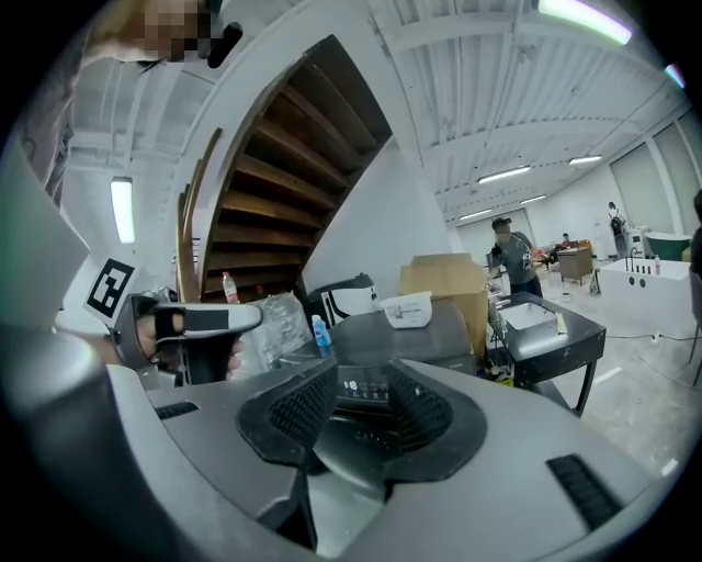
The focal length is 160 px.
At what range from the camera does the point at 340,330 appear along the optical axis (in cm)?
70.3

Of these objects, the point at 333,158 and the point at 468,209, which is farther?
the point at 468,209

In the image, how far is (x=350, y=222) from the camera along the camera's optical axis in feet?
5.964

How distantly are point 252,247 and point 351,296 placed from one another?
108.0 centimetres

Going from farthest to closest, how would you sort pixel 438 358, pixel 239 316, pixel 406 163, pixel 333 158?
pixel 406 163, pixel 333 158, pixel 438 358, pixel 239 316

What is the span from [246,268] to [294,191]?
968mm

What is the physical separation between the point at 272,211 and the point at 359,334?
1.254 m

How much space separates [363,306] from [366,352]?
1.016 metres

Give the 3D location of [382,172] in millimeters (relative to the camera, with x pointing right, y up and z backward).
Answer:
(281, 1179, -1637)

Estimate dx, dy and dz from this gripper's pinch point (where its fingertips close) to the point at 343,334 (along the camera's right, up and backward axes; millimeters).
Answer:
(-44, -165, -533)

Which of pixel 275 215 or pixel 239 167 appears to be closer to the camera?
pixel 239 167

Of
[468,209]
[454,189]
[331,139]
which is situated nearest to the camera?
[331,139]

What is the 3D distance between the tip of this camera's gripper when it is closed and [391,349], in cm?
32.3

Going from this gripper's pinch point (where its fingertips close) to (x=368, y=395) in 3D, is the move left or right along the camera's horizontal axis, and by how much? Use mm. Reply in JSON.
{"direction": "right", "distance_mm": 33}

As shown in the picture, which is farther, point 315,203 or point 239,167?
point 315,203

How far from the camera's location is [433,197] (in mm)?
2022

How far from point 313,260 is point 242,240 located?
945mm

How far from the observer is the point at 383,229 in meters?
1.742

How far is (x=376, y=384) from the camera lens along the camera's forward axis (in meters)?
0.333

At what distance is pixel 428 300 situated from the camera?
18.05 inches

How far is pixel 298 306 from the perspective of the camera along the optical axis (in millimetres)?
1057

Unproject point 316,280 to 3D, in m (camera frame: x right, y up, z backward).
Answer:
(-0.523, -0.013, -2.110)

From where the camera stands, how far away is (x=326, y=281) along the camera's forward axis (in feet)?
6.752

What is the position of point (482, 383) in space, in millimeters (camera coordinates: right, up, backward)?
(60, -50, -60)

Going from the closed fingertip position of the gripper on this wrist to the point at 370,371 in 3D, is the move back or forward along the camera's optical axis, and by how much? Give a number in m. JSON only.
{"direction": "forward", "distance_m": 0.233}

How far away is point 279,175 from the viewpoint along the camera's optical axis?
109.4 cm

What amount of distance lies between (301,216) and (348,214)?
0.536 metres
